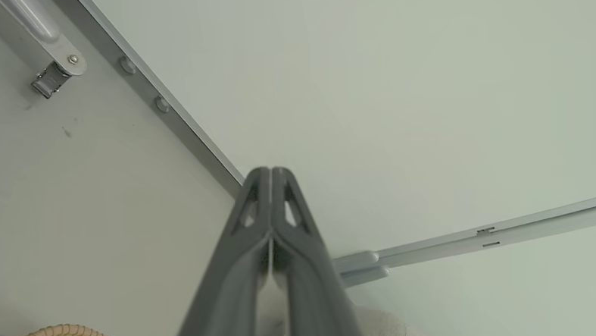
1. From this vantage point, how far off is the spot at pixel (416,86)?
about 25.2 inches
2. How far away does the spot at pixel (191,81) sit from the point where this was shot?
about 26.2 inches
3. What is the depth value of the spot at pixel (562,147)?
about 27.3 inches
